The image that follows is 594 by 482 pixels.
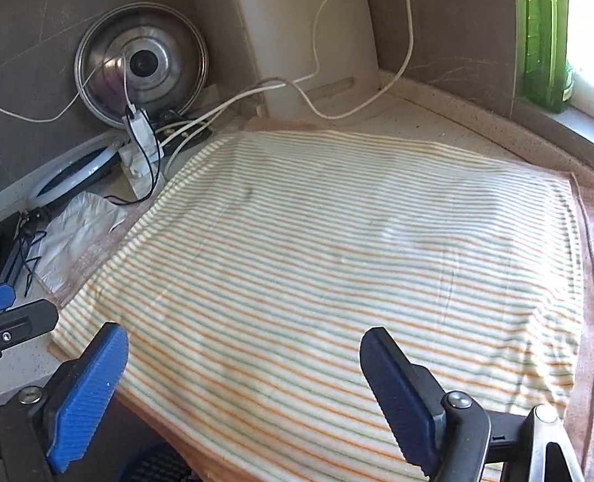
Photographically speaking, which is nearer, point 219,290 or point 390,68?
point 219,290

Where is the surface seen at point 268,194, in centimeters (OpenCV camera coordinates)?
(-3.8, -6.1, 45.0)

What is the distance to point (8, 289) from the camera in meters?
0.176

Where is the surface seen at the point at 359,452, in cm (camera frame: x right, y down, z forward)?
(4.9, 14.7, 20.5)

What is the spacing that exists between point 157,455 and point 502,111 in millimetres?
827

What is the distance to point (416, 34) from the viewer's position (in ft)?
1.753

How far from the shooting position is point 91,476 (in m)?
0.542

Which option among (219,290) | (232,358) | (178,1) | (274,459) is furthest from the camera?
(178,1)

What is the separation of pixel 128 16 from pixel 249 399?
2.467ft

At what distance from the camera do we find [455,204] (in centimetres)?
38.4

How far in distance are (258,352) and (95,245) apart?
303mm

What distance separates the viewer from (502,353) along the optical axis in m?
0.237

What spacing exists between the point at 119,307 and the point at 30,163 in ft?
1.860

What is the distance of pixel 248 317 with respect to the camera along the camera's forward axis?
318 mm

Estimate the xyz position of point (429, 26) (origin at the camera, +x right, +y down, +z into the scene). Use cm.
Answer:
(25.7, -37.9, 49.9)

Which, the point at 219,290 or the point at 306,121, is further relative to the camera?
the point at 306,121

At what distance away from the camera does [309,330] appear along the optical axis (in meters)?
0.294

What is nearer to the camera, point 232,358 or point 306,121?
point 232,358

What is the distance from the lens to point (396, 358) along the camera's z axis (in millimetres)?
95

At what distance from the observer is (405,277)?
317 millimetres

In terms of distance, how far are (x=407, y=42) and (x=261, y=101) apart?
0.318 meters

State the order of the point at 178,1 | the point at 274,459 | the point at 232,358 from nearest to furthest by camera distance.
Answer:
the point at 274,459 → the point at 232,358 → the point at 178,1

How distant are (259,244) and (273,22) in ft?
1.318
